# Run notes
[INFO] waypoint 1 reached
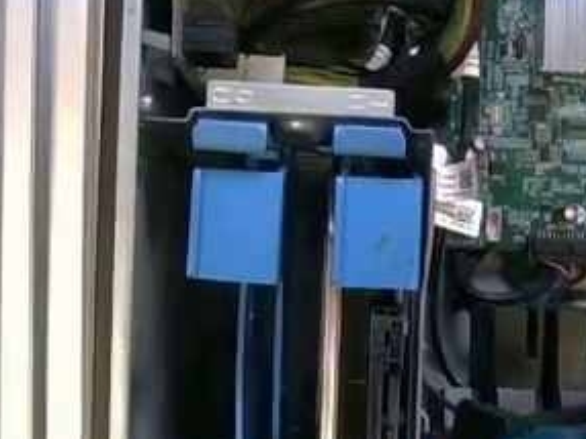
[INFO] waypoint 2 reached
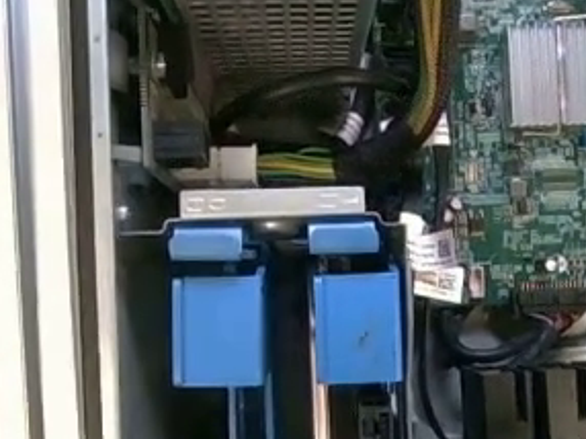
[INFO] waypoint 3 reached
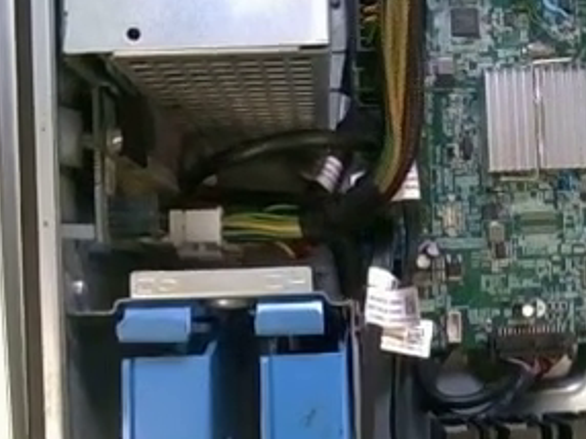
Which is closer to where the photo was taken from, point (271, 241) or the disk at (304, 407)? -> disk at (304, 407)
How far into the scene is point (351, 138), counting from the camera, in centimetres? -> 26.4
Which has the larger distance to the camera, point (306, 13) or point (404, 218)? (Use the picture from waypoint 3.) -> point (404, 218)
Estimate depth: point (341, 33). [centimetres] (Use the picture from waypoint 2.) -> 24.3
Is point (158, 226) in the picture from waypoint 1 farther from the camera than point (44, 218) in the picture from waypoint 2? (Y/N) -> N
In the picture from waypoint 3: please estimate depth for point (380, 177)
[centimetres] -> 26.6
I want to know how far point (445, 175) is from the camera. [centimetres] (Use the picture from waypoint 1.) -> 27.1
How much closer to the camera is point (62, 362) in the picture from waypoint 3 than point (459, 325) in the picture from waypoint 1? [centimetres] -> 14.1
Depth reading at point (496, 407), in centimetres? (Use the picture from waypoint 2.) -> 25.3
